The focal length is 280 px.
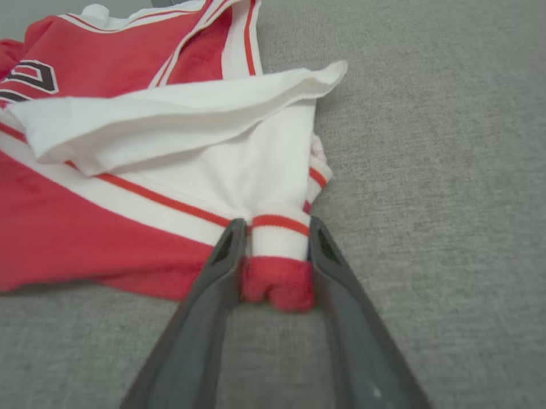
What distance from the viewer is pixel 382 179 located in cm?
10.8

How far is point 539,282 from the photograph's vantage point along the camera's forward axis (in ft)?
0.272

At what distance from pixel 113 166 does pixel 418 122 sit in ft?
0.418

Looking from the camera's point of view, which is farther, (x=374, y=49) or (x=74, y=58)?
(x=74, y=58)

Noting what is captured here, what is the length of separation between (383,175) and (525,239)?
1.91 inches

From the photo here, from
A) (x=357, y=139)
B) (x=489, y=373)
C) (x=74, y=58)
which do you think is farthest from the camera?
(x=74, y=58)

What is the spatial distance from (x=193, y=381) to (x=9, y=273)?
8.8 cm

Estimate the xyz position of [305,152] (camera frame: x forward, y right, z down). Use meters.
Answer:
(0.101, 0.012, -0.019)

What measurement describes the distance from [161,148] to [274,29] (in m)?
0.137

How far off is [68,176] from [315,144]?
0.333 ft

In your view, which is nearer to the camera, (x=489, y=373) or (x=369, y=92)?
(x=489, y=373)

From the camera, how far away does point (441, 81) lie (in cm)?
13.6

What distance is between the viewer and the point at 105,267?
9.3 centimetres

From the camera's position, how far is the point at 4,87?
0.509 ft

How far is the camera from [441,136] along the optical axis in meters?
0.116

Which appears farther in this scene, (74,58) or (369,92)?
(74,58)

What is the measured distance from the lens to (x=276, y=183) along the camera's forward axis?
0.096 meters

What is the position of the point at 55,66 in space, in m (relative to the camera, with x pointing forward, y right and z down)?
(0.181, -0.147, -0.093)

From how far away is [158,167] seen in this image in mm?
112

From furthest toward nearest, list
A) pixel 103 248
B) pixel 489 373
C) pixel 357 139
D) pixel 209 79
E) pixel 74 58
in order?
pixel 74 58 > pixel 209 79 > pixel 357 139 > pixel 103 248 > pixel 489 373

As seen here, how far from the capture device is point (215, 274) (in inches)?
2.91

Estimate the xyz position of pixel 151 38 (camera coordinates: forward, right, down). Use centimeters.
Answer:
(19.0, -8.5, -11.5)

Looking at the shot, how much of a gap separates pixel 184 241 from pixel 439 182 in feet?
0.309
